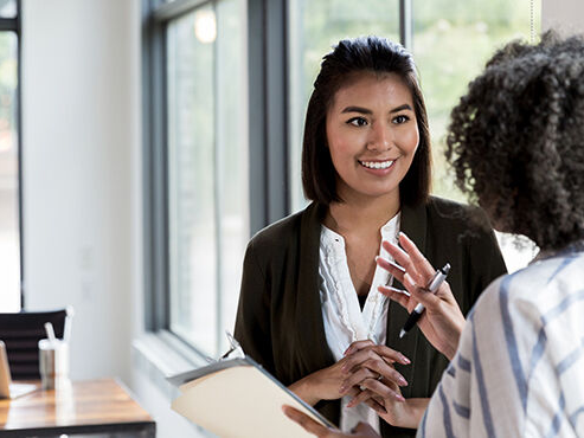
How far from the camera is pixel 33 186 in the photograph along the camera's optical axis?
598 centimetres

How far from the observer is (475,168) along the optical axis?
1.14 meters

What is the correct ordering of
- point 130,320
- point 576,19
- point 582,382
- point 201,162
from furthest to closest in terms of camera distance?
point 130,320 > point 201,162 > point 576,19 > point 582,382

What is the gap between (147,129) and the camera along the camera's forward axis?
5841mm

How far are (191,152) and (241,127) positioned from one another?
4.01ft

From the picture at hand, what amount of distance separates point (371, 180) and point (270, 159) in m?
2.20

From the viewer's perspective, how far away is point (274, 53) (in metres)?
4.02

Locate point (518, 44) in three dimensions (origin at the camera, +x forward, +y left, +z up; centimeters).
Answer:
(122, -28, 22)

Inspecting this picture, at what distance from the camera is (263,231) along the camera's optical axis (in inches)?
79.0

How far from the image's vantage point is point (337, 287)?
191 centimetres

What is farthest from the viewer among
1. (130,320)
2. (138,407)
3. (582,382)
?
(130,320)

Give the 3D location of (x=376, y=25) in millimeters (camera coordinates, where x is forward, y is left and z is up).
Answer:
(3213, -272, 627)

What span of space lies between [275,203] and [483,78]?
9.53 ft

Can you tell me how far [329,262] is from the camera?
1.93 meters

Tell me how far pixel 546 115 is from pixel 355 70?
0.88 meters

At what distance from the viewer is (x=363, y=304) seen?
1899 mm

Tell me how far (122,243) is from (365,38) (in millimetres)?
4343

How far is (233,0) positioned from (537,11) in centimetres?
247

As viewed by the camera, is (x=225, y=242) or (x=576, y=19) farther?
(x=225, y=242)

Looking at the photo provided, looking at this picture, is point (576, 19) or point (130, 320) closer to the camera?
point (576, 19)

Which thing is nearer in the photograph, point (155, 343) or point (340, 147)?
point (340, 147)

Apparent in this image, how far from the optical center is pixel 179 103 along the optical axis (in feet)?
18.2

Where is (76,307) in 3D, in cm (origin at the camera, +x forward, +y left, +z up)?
(601, 129, -53)
